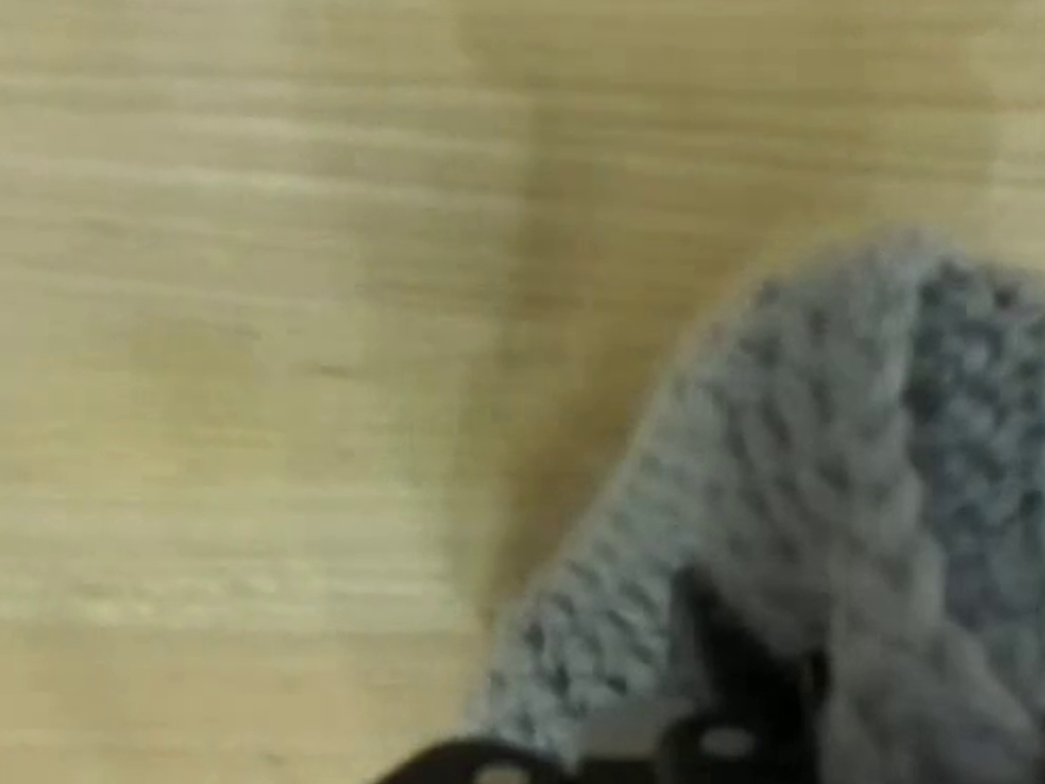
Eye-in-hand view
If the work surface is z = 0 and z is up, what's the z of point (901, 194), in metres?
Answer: About 0.000 m.
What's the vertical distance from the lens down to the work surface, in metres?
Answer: About 0.167 m.
